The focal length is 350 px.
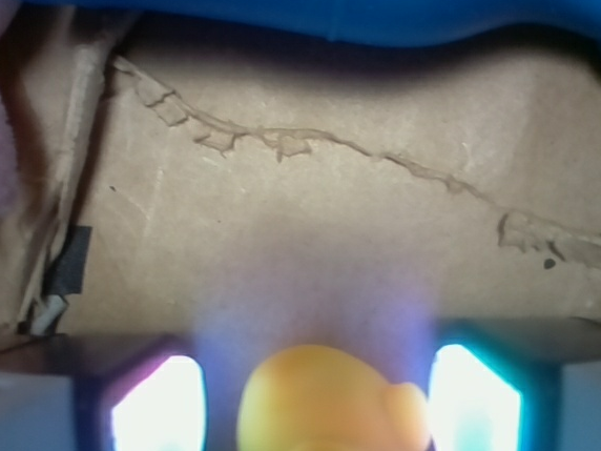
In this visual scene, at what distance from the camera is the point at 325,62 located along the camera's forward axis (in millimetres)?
65

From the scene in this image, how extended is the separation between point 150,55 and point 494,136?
0.222 ft

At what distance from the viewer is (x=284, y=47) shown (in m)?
0.07

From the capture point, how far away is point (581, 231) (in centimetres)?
6.1

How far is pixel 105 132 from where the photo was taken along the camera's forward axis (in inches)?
2.62

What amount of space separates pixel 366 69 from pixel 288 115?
1.7 centimetres

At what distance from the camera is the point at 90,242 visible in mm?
66

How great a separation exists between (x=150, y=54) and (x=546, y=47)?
77mm

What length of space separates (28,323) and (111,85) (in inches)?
1.93

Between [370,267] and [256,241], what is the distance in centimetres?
2.2

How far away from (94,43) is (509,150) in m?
0.08

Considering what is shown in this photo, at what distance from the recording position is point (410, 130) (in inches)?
2.53

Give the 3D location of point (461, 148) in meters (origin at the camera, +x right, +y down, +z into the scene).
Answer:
(0.030, -0.014, 0.063)

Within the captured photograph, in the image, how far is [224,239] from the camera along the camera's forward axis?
0.07 meters

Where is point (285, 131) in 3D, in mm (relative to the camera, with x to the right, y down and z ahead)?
(-3, -18, 65)

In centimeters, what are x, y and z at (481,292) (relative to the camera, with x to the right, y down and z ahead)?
(3.3, 1.2, 6.2)

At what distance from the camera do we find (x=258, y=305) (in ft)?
0.21

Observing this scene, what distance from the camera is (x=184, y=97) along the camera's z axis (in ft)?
0.22
